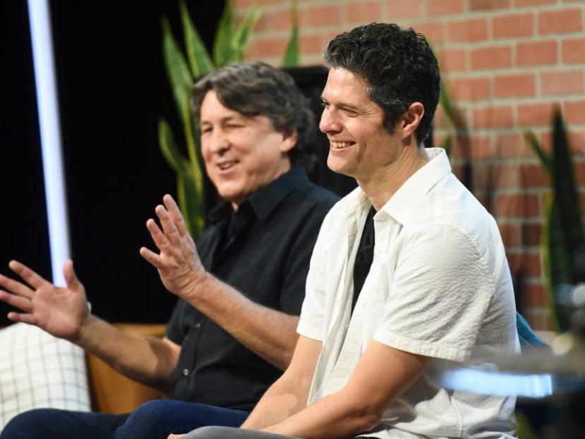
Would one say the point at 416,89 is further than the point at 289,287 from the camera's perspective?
No

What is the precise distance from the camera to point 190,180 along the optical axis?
734cm

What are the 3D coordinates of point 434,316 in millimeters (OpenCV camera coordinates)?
(243, 166, 3326)

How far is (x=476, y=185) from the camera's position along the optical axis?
6.59 meters

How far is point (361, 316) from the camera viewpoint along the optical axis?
363 centimetres

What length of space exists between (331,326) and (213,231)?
1483 millimetres

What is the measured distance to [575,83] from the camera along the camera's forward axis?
6219 mm

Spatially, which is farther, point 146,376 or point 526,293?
point 526,293

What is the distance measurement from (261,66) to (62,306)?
2.74 ft

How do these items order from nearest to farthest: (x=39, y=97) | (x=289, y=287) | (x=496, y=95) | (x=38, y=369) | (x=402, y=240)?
(x=402, y=240), (x=289, y=287), (x=38, y=369), (x=496, y=95), (x=39, y=97)

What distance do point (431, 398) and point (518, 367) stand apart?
1.36 meters

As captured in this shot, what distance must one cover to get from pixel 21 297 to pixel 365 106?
5.10ft

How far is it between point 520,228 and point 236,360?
2039 millimetres

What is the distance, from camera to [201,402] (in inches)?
183

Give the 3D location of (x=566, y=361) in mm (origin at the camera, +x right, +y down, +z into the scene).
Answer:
(289, 150, 2051)

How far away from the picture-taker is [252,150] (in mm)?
4976

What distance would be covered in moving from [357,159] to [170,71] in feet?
13.0

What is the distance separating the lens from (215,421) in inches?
166

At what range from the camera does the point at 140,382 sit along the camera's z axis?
5.12m

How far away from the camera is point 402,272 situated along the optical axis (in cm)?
340

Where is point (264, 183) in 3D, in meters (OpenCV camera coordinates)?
(-0.07, -0.09, 5.01)

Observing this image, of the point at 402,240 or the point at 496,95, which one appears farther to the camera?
the point at 496,95

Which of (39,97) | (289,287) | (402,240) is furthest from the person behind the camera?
(39,97)
